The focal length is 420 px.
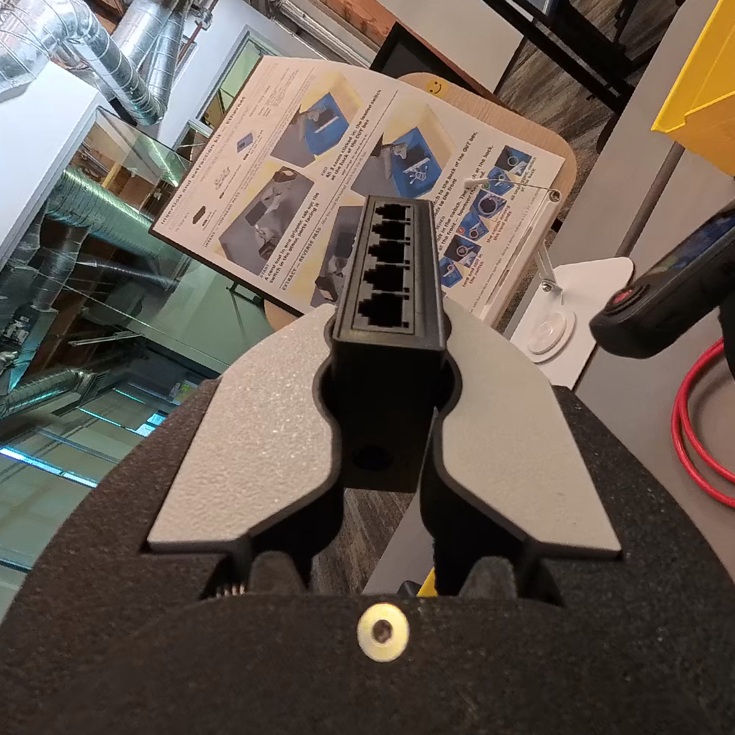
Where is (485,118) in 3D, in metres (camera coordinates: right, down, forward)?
(0.132, -0.278, 0.445)

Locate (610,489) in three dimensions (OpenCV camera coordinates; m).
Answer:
(0.041, 0.020, 0.071)

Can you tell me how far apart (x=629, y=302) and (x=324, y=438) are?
184 mm

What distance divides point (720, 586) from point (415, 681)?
1.76 inches

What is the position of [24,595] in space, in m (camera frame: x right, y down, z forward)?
(-0.045, 0.029, 0.061)

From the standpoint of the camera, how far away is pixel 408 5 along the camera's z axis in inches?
167.04

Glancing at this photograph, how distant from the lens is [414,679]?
0.159 ft

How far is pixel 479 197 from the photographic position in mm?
439

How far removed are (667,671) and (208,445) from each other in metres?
0.074

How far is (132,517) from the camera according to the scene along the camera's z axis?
0.069 meters

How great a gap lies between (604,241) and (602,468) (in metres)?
0.572

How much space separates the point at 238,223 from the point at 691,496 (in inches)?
19.78

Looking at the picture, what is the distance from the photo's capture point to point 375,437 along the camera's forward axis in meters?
0.104

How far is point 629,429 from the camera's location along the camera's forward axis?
0.383m

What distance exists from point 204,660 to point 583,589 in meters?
0.048

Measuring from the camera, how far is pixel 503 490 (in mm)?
72

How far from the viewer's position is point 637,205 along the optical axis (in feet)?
1.682

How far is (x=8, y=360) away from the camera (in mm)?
3674
